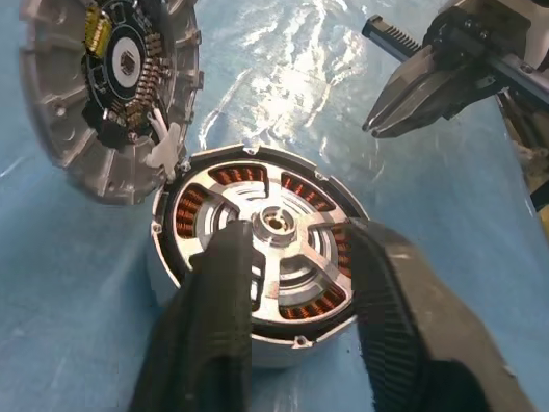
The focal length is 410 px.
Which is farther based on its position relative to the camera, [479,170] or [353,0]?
[353,0]

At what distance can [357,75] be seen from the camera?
35.0cm

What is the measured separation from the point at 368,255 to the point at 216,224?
0.280 ft

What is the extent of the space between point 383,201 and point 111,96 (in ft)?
0.565

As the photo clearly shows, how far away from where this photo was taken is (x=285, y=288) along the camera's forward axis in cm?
14.8

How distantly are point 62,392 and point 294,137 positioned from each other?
186 millimetres

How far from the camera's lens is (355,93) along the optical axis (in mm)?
328

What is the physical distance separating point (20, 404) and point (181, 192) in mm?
87

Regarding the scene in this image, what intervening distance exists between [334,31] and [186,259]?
0.330m

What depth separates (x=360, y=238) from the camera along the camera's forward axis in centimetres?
8.8

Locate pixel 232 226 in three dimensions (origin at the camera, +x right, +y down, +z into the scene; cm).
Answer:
(-0.9, 0.4, 8.9)

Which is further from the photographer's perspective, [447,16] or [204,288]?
[447,16]

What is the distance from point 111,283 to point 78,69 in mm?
87

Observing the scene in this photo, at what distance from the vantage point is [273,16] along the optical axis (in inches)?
14.84

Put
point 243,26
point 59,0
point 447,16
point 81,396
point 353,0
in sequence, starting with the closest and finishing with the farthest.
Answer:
point 59,0, point 81,396, point 447,16, point 243,26, point 353,0

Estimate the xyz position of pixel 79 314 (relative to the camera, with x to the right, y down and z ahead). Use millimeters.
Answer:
(-72, 40, 147)

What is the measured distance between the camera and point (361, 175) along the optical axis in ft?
0.843

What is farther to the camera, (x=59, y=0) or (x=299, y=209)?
(x=299, y=209)

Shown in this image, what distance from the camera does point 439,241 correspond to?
24.2 cm

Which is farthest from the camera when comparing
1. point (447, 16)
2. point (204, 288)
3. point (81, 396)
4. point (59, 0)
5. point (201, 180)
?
point (447, 16)

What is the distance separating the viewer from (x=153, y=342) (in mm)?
61

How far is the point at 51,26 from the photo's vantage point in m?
0.093

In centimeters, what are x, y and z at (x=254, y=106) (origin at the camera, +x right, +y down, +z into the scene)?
(-1.4, -6.6, 27.1)
